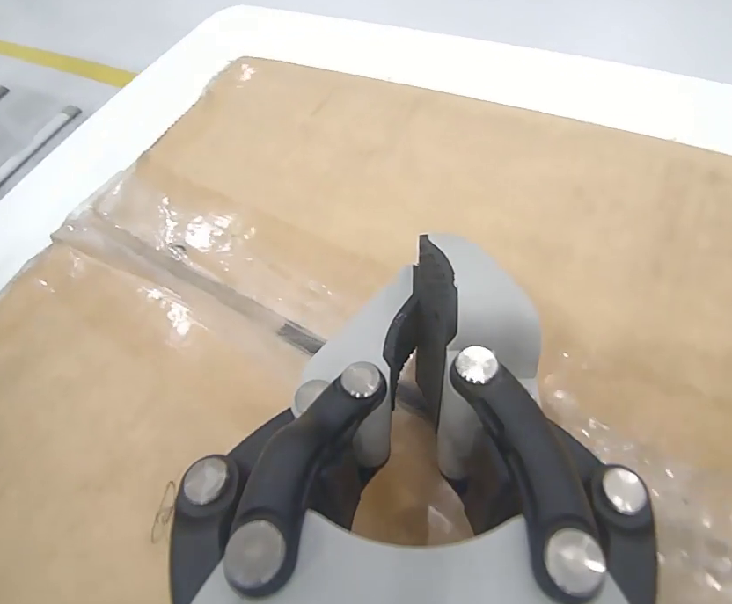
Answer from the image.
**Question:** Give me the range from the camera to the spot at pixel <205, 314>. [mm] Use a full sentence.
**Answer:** Along the camera's viewing axis, the spot at pixel <205, 314> is 156 mm out.

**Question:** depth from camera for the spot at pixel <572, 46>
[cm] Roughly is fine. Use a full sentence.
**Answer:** The distance between the lens and the spot at pixel <572, 46> is 124 cm.

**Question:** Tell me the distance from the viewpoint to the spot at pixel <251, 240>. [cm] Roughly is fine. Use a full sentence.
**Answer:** From the viewpoint of this photo, the spot at pixel <251, 240> is 17 cm away.

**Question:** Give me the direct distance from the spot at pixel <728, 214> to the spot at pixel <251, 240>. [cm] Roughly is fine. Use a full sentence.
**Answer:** The distance from the spot at pixel <728, 214> to the spot at pixel <251, 240> is 17 cm.

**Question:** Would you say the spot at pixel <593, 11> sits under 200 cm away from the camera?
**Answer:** yes

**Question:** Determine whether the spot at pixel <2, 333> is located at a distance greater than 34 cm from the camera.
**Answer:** no

